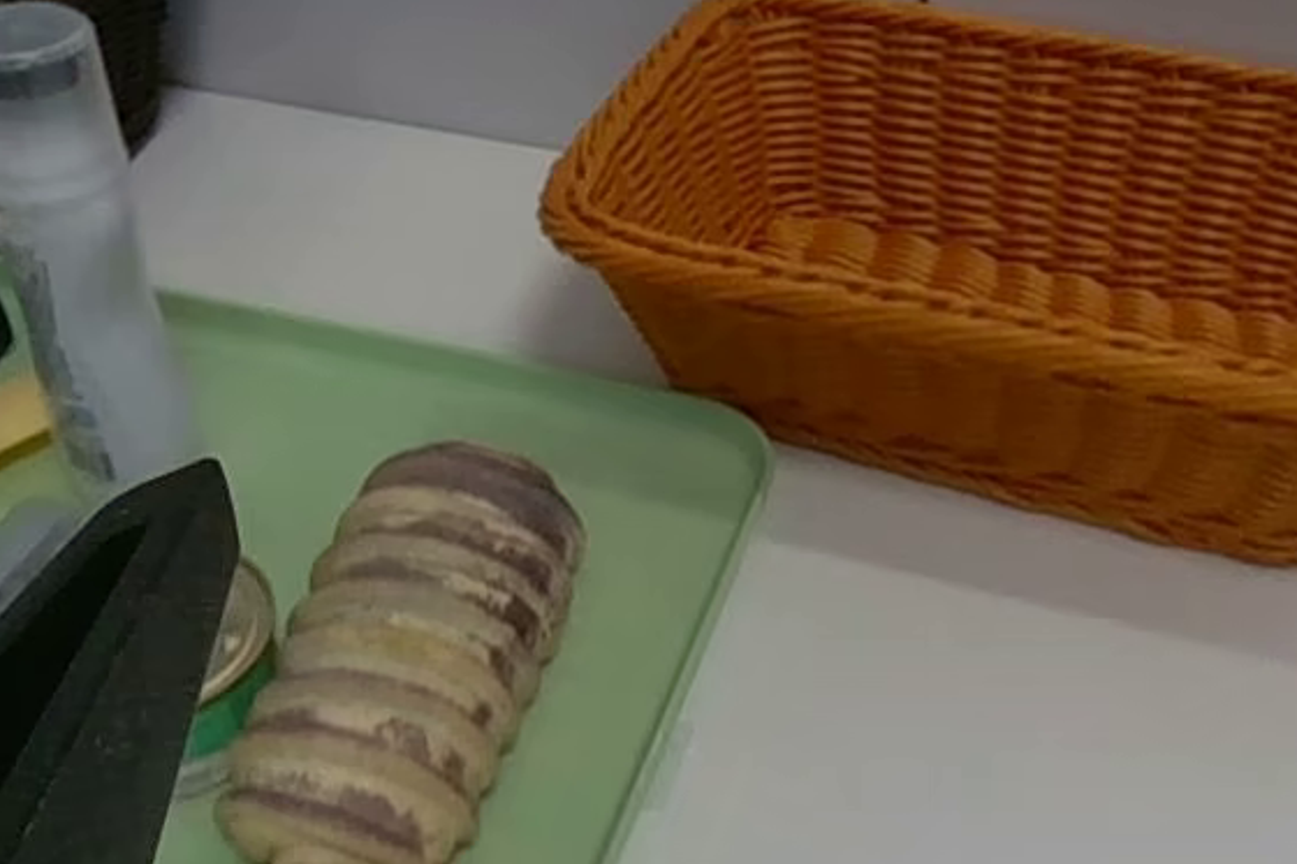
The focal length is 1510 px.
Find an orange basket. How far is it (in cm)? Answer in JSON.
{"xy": [1073, 276], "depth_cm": 57.5}
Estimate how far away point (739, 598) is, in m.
0.463
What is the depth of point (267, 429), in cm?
50.7
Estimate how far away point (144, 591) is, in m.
0.107
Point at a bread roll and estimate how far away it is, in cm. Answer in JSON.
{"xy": [404, 668], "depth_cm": 37.5}
